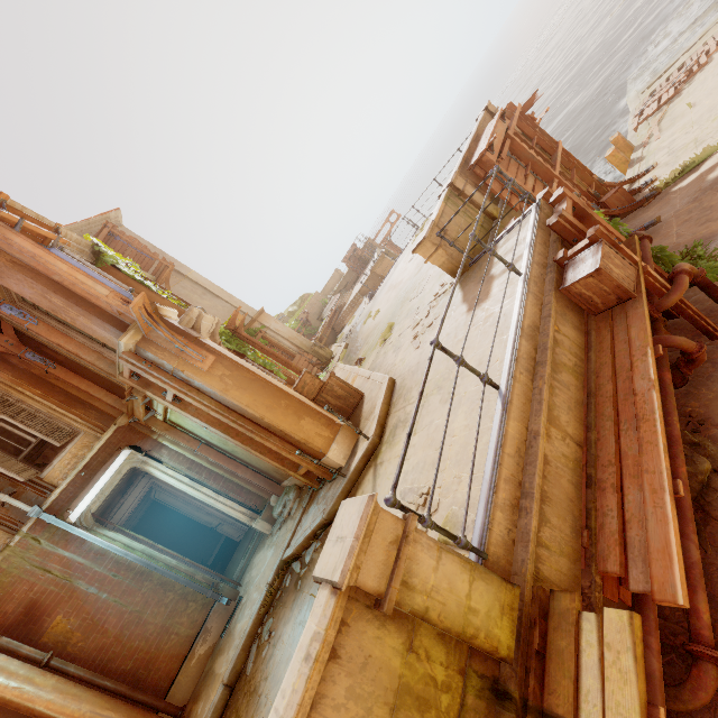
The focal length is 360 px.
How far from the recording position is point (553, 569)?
307 cm

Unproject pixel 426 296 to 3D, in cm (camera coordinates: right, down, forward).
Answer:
(179, -164, 945)

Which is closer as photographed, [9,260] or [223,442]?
[9,260]

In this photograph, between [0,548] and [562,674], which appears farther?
[0,548]

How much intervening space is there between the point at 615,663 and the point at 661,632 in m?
1.64

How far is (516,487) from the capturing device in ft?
11.1

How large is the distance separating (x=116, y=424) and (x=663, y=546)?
9.80 meters

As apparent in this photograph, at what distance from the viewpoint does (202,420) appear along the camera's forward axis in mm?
7008

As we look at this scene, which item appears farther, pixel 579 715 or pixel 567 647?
pixel 567 647

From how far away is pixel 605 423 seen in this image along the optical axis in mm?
3881

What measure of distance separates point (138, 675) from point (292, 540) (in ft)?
12.7

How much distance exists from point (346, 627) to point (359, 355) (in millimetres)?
11159

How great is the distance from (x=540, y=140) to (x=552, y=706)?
1413 centimetres

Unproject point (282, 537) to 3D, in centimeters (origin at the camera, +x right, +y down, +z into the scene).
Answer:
(-168, 391, 784)

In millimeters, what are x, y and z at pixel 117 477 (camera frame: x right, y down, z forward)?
(-5619, 2751, 8344)

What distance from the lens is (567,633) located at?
2.60 metres

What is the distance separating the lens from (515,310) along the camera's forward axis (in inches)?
186

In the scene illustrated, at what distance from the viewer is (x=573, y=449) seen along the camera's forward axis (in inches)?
150

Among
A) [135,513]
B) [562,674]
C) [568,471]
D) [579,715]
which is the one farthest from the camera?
[135,513]

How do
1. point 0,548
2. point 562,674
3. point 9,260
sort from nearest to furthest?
point 562,674, point 9,260, point 0,548

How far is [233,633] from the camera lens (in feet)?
23.0

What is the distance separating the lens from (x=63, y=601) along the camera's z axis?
691 cm

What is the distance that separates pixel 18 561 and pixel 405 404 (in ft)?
26.2
